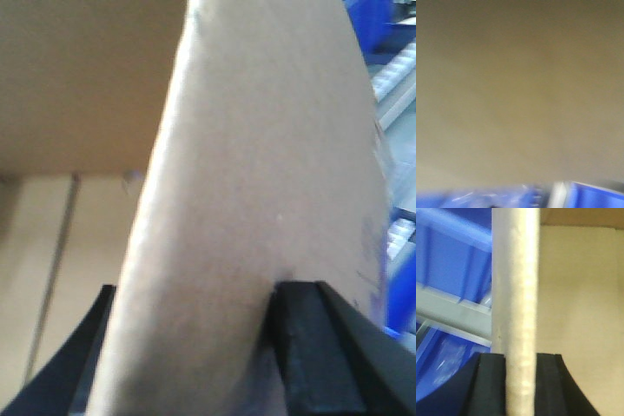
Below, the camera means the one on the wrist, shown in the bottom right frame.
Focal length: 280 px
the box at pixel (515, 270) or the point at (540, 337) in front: the box at pixel (515, 270)
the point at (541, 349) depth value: 28.6 cm
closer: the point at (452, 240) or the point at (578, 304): the point at (578, 304)
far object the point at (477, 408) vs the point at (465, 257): the point at (465, 257)
